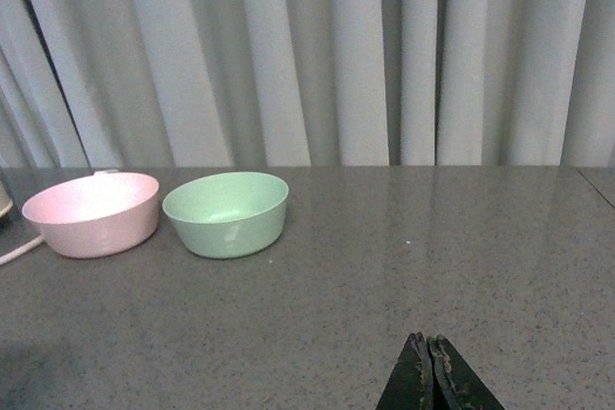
Prompt: Please tell me the depth of the pink bowl seen at column 81, row 225 as seen from the camera. Measure in centimetres.
Response: 40.9cm.

Prompt: Sideways, where's the green bowl seen at column 224, row 227 compared to the fingertips? Measure in centimetres.
Response: 13.7cm to the left.

Prompt: How far in the gripper's pointing direction does the green bowl seen at column 224, row 227 lie beyond the fingertips? Measure in centimetres.
Response: 27.9cm.

Prompt: Quick one: is the pink bowl seen at column 81, row 225 leftward of the tool tip? Yes or no?
Response: Yes.

